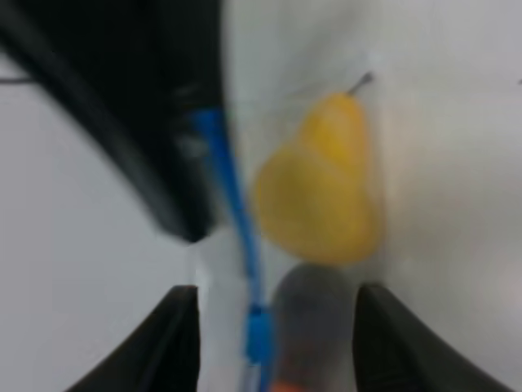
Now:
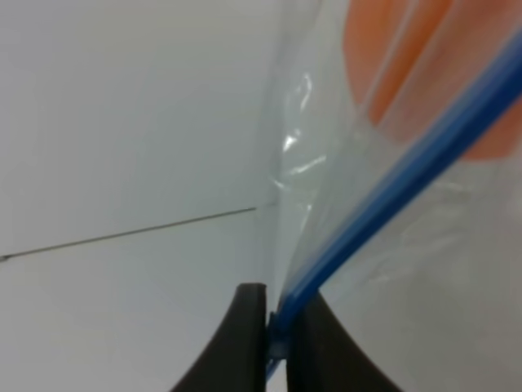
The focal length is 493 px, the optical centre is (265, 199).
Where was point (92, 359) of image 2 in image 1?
out of view
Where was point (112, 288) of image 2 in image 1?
out of view
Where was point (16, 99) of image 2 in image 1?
out of view
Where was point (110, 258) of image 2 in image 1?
out of view
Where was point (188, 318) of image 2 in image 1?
out of view
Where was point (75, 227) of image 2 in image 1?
out of view
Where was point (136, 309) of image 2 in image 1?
out of view
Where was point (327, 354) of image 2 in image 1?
on the gripper
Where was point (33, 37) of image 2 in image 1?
out of view
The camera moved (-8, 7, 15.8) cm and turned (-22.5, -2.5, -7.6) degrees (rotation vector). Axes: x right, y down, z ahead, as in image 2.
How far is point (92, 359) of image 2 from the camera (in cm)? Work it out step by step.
Match in image 1: out of view, so can't triangulate
Estimated depth ≈ 35.3 cm
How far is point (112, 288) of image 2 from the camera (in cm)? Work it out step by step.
Match in image 1: out of view, so can't triangulate
Estimated depth ≈ 38.1 cm
